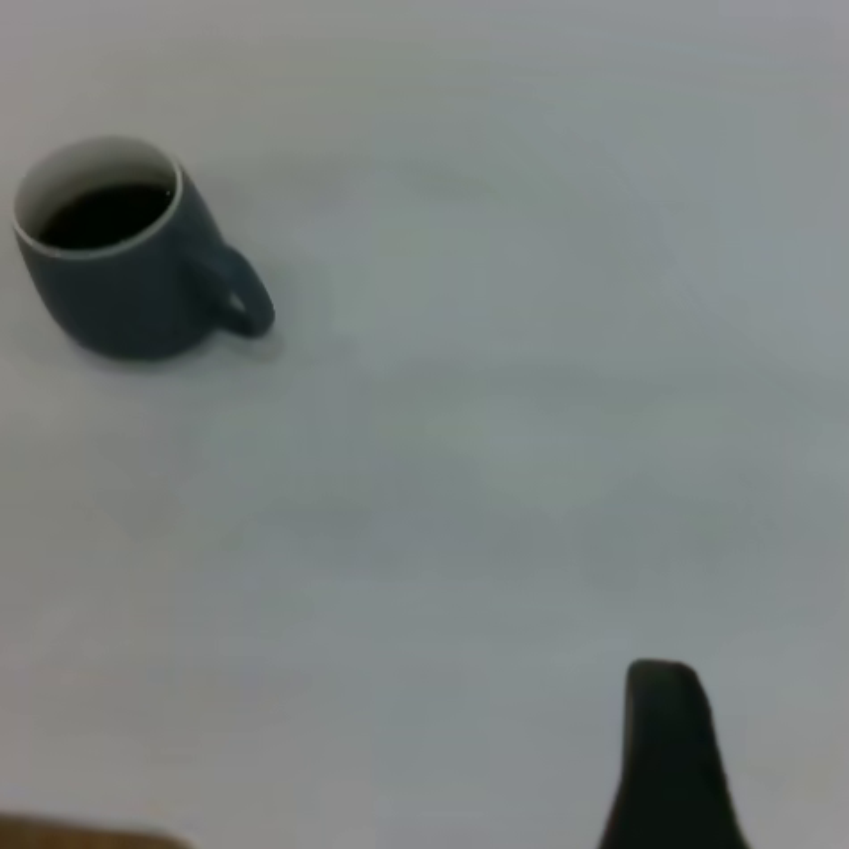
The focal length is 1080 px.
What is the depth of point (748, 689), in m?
0.480
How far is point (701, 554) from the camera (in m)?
0.513
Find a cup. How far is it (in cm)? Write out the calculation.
Location: (126, 276)
Endpoints: (52, 317), (208, 209)
Size in pixels = sqrt((208 - 52)**2 + (317 - 209)**2) = 190 px
Real size ~ 9.3 cm
Distance = focal length * real size / size in pixels = 1080 * 9.3 / 190 = 52.9 cm
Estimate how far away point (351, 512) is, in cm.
52.4
